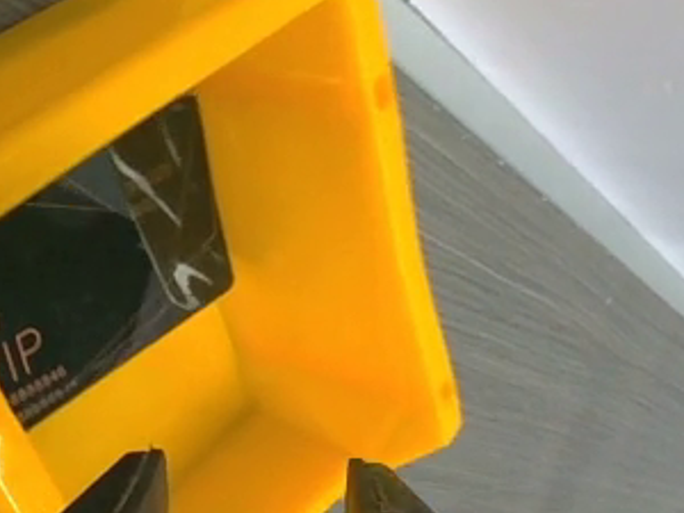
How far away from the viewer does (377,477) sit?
0.13m

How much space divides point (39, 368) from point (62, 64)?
0.259 ft

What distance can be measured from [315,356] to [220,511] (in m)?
0.06

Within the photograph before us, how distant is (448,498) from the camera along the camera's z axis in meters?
0.44

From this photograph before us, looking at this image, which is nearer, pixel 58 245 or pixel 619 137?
pixel 58 245

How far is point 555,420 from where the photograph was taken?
0.51m

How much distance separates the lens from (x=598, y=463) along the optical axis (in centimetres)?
56.8

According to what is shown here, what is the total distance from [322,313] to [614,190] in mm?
276

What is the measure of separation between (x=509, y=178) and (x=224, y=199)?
0.620ft

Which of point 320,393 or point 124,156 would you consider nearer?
point 124,156

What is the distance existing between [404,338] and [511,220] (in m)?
0.19

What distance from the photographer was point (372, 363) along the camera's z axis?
26.8cm

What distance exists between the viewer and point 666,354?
61.3 cm

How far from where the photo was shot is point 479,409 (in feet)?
1.47

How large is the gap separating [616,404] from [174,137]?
395 millimetres

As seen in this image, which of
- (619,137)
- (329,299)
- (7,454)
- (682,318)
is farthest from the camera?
(682,318)

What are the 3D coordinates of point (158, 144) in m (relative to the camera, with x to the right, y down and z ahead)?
(-0.045, -0.027, 0.244)

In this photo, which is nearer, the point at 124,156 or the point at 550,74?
the point at 124,156

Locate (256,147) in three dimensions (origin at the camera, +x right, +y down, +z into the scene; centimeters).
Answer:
(-2.1, -2.6, 24.4)

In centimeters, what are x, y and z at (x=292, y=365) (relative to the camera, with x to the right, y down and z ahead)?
(-1.5, 3.3, 29.0)

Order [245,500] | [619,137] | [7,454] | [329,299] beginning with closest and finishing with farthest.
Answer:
[7,454], [329,299], [245,500], [619,137]

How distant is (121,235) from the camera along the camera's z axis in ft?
0.78

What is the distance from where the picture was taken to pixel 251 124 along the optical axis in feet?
0.79
